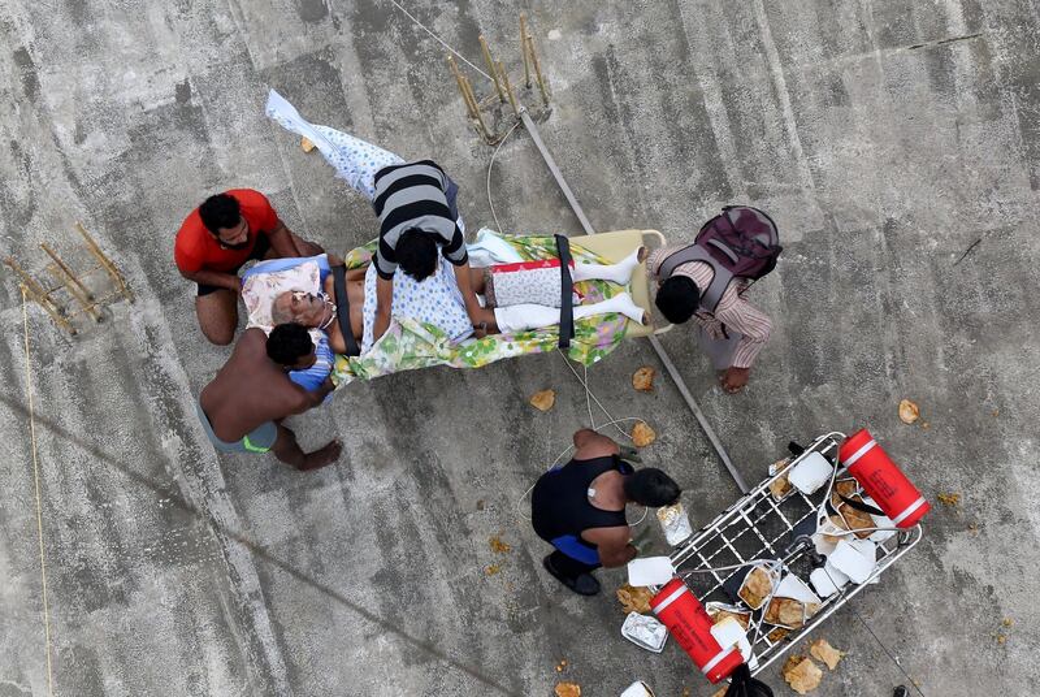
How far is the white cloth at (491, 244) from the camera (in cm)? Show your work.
Edges: (469, 259), (523, 259)
Actual size ~ 31.4 cm
Size in the image = 523 - 469 = 54 px
Focal length ~ 710 px
Depth = focal length * actual size / size in the image = 710 * 31.4 / 54 = 412.9 cm
